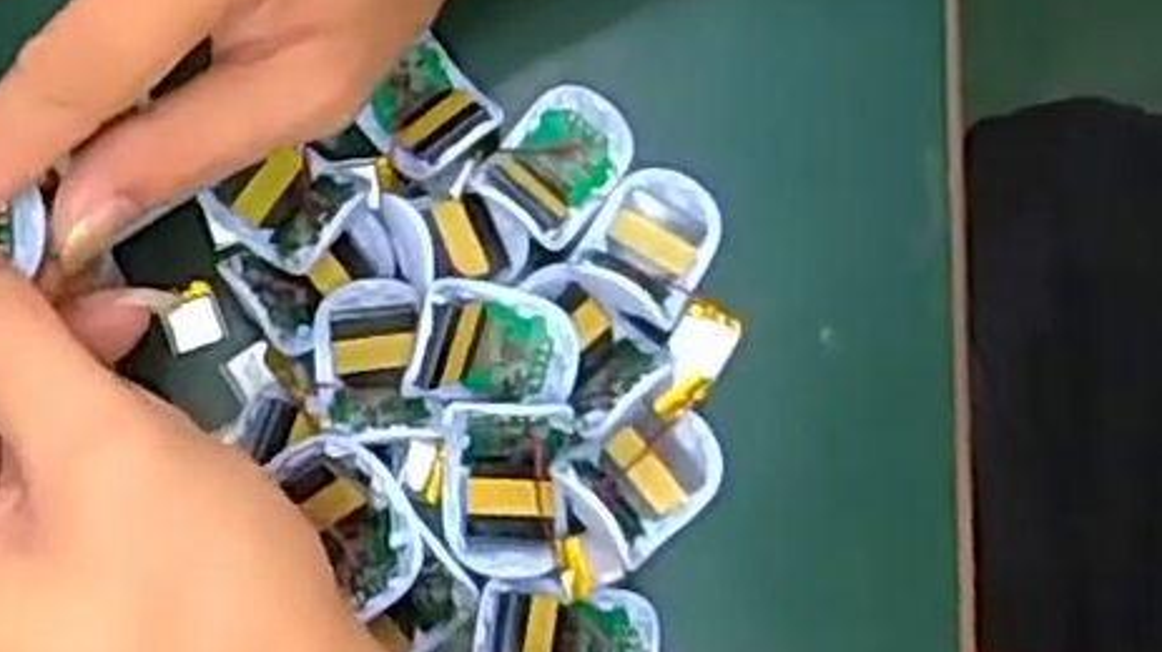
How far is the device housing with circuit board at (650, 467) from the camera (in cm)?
35.8
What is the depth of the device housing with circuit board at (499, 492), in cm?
35.3
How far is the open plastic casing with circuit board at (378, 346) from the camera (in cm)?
36.9
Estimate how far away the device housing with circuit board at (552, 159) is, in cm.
38.3
